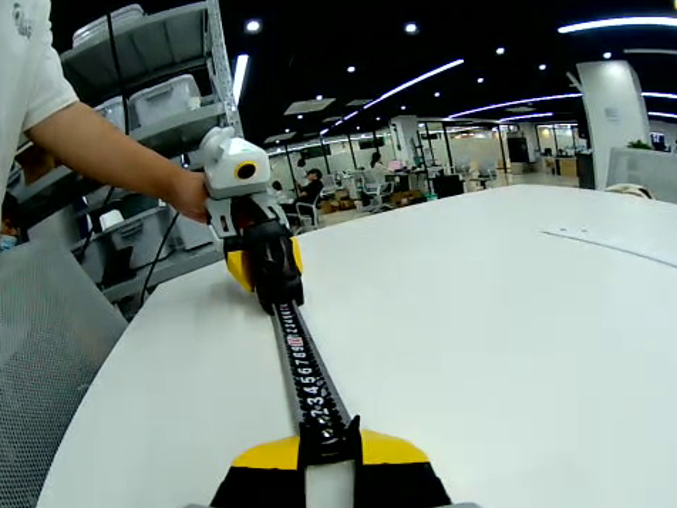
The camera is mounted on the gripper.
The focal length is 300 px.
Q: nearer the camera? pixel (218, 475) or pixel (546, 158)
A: pixel (218, 475)
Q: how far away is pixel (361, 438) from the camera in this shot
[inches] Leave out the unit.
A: 3.7
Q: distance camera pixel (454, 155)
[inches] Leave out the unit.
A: 215.3
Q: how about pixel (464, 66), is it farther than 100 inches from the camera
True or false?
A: True.
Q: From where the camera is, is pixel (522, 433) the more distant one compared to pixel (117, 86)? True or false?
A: False.
